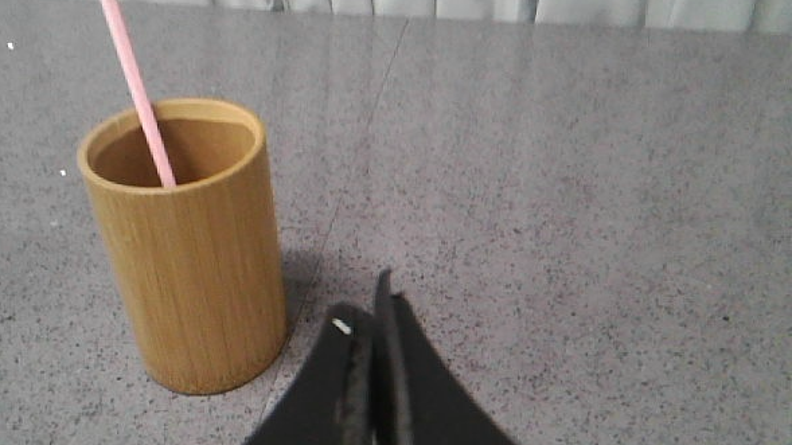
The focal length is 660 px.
Where is the cup left-right relative to the gripper fingers, and how far in centimetres? Reply in plain English. Maybe 8 cm to the left.
Question for the scene: gripper goes 8 cm ahead in its facing direction — is the cup still beyond it? Yes.
